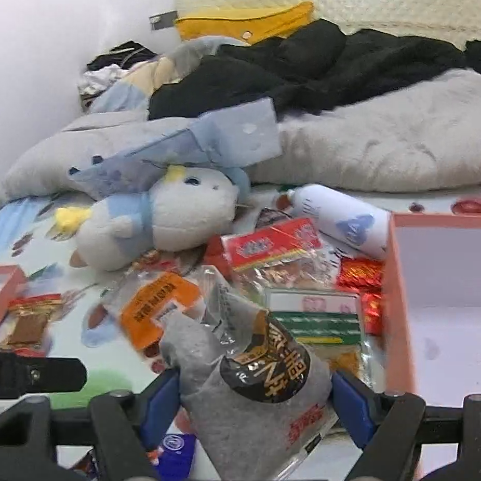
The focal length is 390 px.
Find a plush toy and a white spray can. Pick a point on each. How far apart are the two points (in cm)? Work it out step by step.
Plush toy: pixel (191, 205), depth ≈ 47.0 cm
White spray can: pixel (342, 216), depth ≈ 46.3 cm
Gap in the image plane ≈ 18.6 cm
Depth gap = 47.0 - 46.3 = 0.7 cm
Distance = sqrt(gap in the image plane^2 + depth gap^2) = sqrt(18.6^2 + 0.7^2) = 18.6 cm
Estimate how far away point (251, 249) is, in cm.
43.7
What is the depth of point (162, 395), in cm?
11.1
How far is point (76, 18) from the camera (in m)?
1.456
